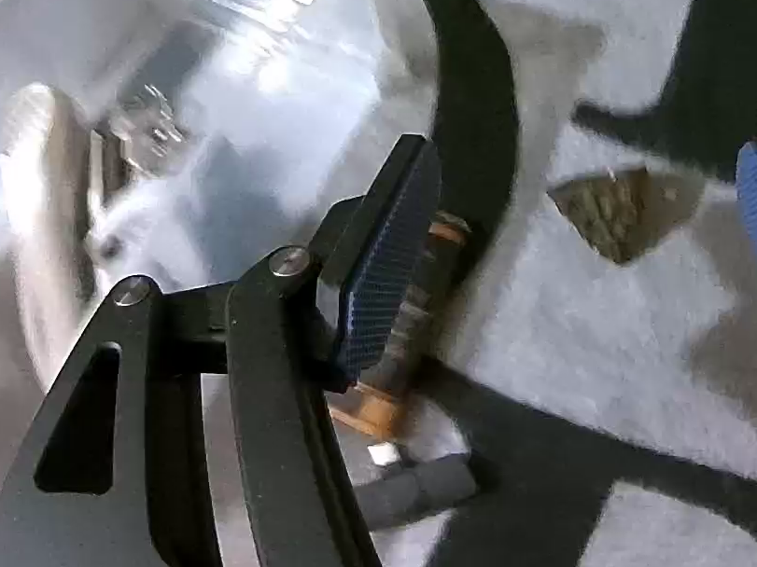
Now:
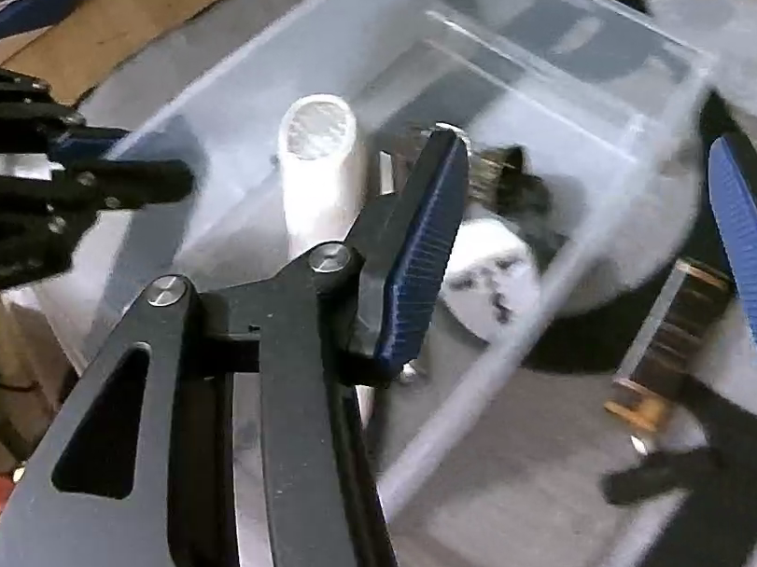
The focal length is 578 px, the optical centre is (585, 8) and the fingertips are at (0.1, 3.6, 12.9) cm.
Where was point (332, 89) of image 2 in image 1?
[52, 77]
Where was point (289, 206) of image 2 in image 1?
[10, 211]
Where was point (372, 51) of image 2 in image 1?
[97, 29]
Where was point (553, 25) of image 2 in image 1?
out of view
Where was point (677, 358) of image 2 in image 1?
[401, 340]
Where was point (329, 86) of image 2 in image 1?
[54, 75]
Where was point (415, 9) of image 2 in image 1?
out of view
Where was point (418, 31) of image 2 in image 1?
out of view
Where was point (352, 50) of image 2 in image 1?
[75, 33]
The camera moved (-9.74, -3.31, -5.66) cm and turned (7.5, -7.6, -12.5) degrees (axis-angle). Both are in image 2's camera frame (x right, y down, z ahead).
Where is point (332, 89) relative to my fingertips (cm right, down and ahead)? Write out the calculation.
Same point in image 1: (52, 77)
Lens distortion: too large to triangulate
Estimated depth ≈ 27.2 cm
Right of the camera ≈ -12.9 cm
Down from the camera ≈ 4.1 cm
From the fingertips = (right, down, depth) - fingertips = (-12.9, 4.1, 27.2) - (0.1, 3.6, 12.9) = (-13.0, 0.5, 14.3) cm
Between the fingers? no
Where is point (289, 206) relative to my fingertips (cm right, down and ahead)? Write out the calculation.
Same point in image 1: (10, 211)
Lens distortion: too large to triangulate
Estimated depth ≈ 20.7 cm
Right of the camera ≈ -12.3 cm
Down from the camera ≈ 8.2 cm
From the fingertips = (right, down, depth) - fingertips = (-12.3, 8.2, 20.7) - (0.1, 3.6, 12.9) = (-12.4, 4.6, 7.8) cm
Between the fingers? no
